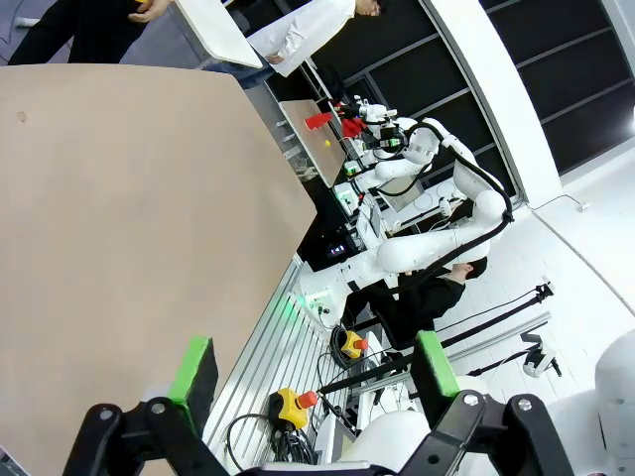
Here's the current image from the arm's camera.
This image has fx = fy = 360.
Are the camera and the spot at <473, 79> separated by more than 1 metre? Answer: yes
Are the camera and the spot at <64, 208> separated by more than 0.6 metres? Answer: no
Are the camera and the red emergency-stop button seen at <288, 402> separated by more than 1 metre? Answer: no
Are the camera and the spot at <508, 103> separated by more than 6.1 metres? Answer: no
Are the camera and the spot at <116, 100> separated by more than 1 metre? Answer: no
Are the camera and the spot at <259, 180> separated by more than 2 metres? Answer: no
